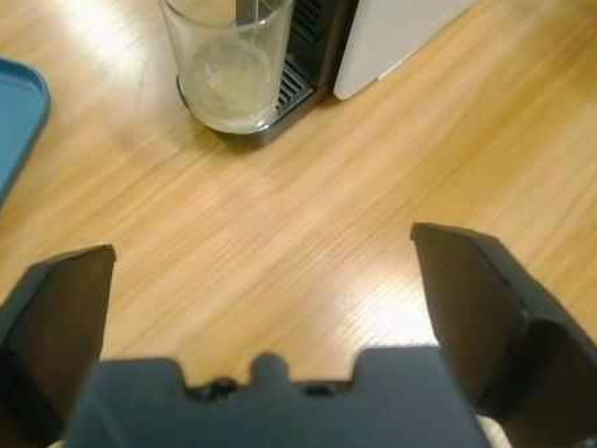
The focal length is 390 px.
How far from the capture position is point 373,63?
309mm

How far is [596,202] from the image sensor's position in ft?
1.044

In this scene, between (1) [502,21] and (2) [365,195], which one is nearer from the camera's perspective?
(2) [365,195]

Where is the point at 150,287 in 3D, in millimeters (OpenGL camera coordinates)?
(-97, -41, -247)

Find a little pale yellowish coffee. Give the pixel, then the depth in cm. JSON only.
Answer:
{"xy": [232, 82], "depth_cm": 23.9}

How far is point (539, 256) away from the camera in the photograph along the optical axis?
0.964ft

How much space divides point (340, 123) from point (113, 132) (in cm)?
17.0

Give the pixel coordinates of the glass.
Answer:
(226,33)

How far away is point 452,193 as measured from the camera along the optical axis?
30.5cm

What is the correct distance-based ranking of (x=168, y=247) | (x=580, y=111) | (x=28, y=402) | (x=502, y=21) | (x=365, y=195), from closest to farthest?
(x=28, y=402), (x=168, y=247), (x=365, y=195), (x=580, y=111), (x=502, y=21)

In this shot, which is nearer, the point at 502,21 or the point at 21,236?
the point at 21,236

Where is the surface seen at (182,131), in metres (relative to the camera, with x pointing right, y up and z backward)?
(-0.087, 0.069, -0.295)

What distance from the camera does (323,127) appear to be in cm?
31.4

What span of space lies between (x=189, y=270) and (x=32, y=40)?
0.230 meters

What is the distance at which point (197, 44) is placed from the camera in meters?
0.216

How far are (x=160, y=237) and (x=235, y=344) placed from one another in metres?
0.089

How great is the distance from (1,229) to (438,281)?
27.5 centimetres

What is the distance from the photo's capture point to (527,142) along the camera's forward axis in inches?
13.05

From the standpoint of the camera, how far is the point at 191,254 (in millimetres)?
260
